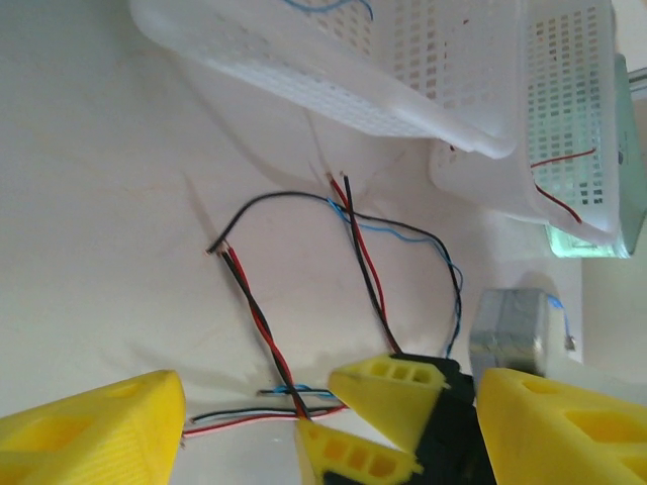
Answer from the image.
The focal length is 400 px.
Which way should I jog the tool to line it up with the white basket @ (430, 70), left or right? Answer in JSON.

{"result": "right"}

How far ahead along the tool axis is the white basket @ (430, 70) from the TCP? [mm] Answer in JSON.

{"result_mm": 263}

